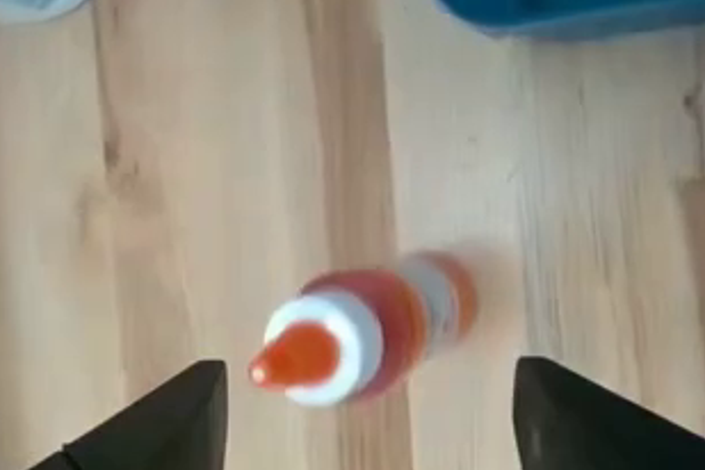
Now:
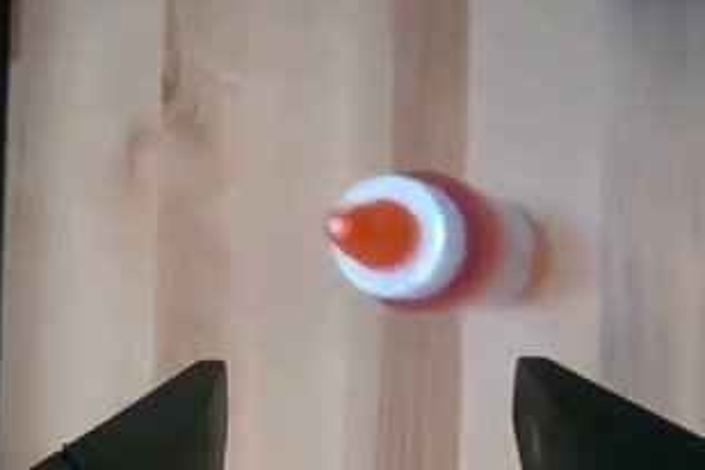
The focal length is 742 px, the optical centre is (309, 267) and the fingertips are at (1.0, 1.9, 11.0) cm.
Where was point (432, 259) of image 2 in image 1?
[354, 365]
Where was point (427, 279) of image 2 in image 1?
[353, 382]
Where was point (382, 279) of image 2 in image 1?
[311, 392]
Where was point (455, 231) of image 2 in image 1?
[371, 339]
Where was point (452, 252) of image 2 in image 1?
[371, 359]
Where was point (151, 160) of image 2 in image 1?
[102, 221]
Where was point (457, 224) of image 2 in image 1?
[373, 331]
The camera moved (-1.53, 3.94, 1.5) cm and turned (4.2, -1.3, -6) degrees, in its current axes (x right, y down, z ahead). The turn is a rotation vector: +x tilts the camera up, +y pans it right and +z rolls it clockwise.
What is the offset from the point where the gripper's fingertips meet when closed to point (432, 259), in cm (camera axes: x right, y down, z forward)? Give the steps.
Same point in image 1: (354, 365)
Lens distortion: small
Corrected for the turn = (354, 365) rotated by (-4.2, 1.3, 6) degrees = (358, 426)
Parallax in y = 426 - 259 = 167 px
Pixels from centre = 426 - 267 = 159 px
Depth = (focal length × move down - pixels from centre × move ahead) / parallax = (742 × 3.94 - 159 × 1.5) / 167 = (2923.48 - 238.5) / 167 = 2684.98 / 167 = 16.1 cm
Right of the camera = (x - centre x) × depth / focal length = (432 - 309) × 16.1 / 742 = 2.7 cm
Down from the camera = (y - centre y) × depth / focal length = (259 - 267) × 16.1 / 742 = -0.2 cm
From the fingertips = (right, down, depth) - fingertips = (2.7, -0.2, 16.1) - (1.0, 1.9, 11.0) = (1.7, -2.1, 5.1) cm
Between the fingers? no
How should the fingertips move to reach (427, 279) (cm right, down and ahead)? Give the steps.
Same point in image 1: (353, 382)
Lens distortion: small
Corrected for the turn = (353, 382) rotated by (-4.2, 1.3, 6) degrees = (355, 444)
Parallax in y = 444 - 279 = 165 px
Pixels from centre = 444 - 267 = 177 px
Depth = (focal length × move down - pixels from centre × move ahead) / parallax = (742 × 3.94 - 177 × 1.5) / 165 = (2923.48 - 265.5) / 165 = 2657.98 / 165 = 16.1 cm
Right of the camera = (x - centre x) × depth / focal length = (427 - 309) × 16.1 / 742 = 2.6 cm
Down from the camera = (y - centre y) × depth / focal length = (279 - 267) × 16.1 / 742 = 0.3 cm
From the fingertips = (right, down, depth) - fingertips = (2.6, 0.3, 16.1) - (1.0, 1.9, 11.0) = (1.6, -1.6, 5.1) cm
Between the fingers? no
